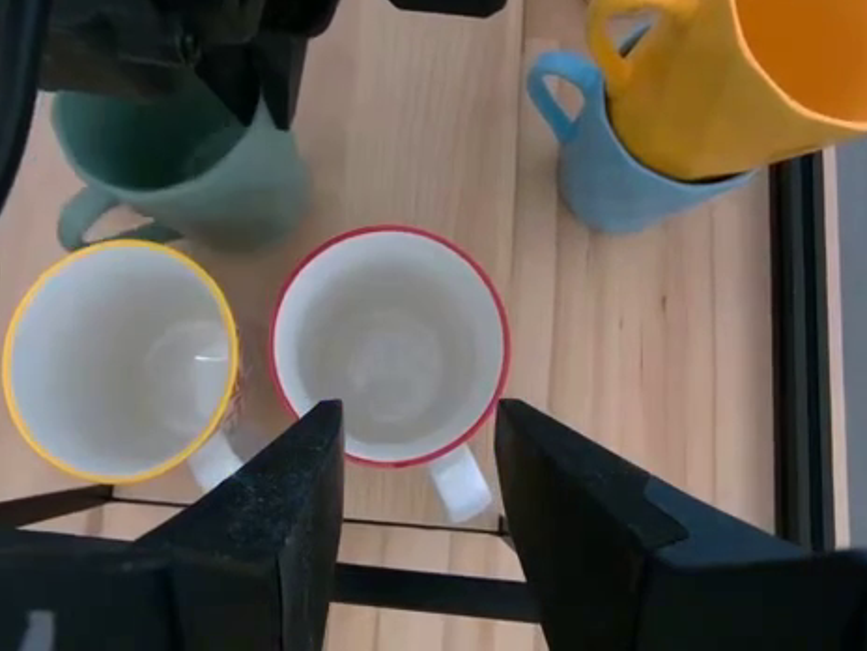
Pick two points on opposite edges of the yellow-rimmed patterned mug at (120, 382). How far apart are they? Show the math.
Physical size ≈ 8.5 cm
Opposite edges: (120, 240), (120, 483)
Apparent size = 483 - 240 = 243 px
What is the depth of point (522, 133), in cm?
38.3
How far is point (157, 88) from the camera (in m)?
0.145
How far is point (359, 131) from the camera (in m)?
0.340
